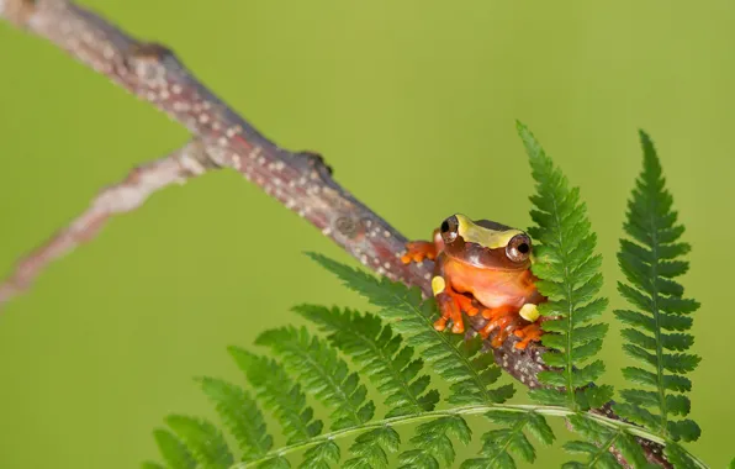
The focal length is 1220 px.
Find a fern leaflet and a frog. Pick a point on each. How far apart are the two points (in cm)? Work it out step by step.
Fern leaflet: at (655, 306), depth ≈ 13.2 cm
Frog: at (482, 278), depth ≈ 15.4 cm
Difference in the image plane ≈ 1.7 cm
Depth difference = 15.4 - 13.2 = 2.2 cm
Distance = √(difference in the image plane² + depth difference²) = √(1.7² + 2.2²) = 2.8 cm
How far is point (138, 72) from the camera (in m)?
0.15
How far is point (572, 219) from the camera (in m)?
0.13
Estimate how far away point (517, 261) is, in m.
0.15
